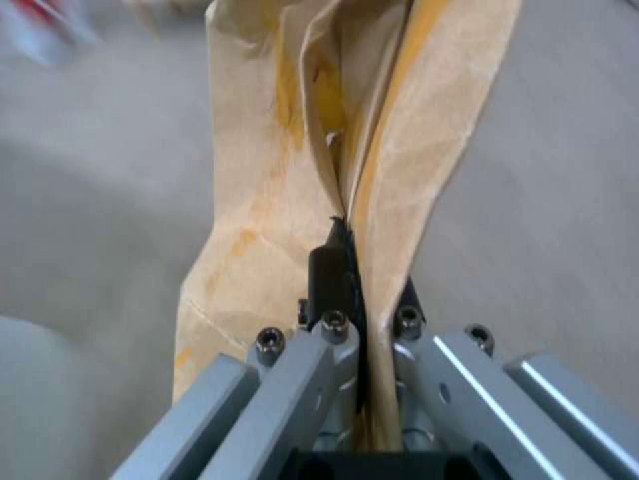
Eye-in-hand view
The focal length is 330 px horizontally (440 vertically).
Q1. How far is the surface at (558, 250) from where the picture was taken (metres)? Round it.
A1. 0.58

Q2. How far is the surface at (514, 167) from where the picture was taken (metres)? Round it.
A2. 0.72

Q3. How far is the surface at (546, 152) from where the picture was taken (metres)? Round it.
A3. 0.72

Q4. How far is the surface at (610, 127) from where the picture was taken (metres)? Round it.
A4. 0.71

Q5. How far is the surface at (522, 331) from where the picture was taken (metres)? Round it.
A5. 0.52

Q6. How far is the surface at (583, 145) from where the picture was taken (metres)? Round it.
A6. 0.70

